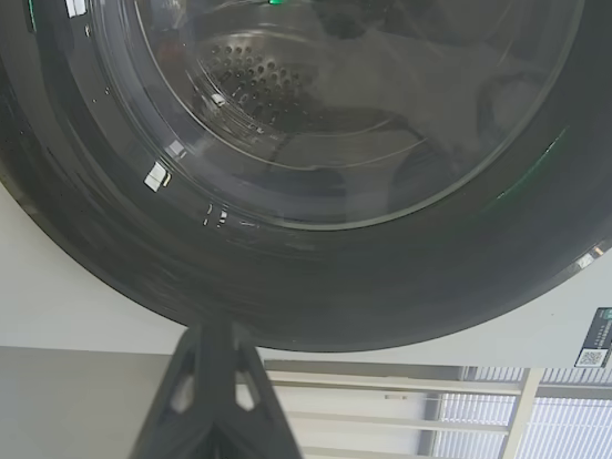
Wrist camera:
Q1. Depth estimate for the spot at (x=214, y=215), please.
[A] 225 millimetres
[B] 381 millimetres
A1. B

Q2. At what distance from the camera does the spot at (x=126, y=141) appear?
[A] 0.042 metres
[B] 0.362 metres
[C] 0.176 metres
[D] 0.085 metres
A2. B

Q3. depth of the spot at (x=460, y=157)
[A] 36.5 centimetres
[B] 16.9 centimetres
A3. A

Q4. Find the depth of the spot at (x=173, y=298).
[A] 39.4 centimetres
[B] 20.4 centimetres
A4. A

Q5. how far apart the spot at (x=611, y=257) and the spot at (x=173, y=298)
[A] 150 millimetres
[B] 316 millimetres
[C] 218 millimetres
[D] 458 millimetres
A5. B

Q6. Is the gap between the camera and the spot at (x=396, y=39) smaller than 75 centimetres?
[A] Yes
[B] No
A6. A

